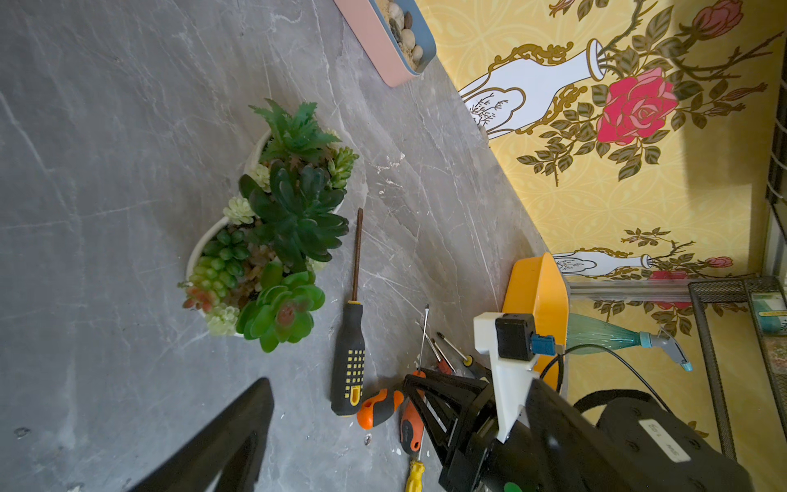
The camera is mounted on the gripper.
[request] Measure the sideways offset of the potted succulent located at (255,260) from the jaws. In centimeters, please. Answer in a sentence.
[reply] The lateral offset of the potted succulent located at (255,260) from the gripper fingertips is 9.6 centimetres to the left.
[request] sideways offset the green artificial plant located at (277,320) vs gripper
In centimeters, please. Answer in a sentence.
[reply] Measured left/right from the fingertips, the green artificial plant located at (277,320) sits 7.7 centimetres to the left.
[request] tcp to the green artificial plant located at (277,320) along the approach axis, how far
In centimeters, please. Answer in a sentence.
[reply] The gripper's remaining advance to be level with the green artificial plant located at (277,320) is 7.4 centimetres.
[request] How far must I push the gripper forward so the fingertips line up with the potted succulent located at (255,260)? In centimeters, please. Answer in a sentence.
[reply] The approach depth from the fingertips to the potted succulent located at (255,260) is about 9.9 centimetres.
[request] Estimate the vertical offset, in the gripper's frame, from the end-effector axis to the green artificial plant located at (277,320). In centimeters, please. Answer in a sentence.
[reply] The up/down offset of the green artificial plant located at (277,320) from the tool axis, in gripper coordinates, is 3.6 centimetres down.
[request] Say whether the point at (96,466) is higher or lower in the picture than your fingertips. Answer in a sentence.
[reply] The point at (96,466) is lower in the picture.
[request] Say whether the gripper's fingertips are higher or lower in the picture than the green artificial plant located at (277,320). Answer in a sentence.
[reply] The gripper's fingertips are lower in the picture.
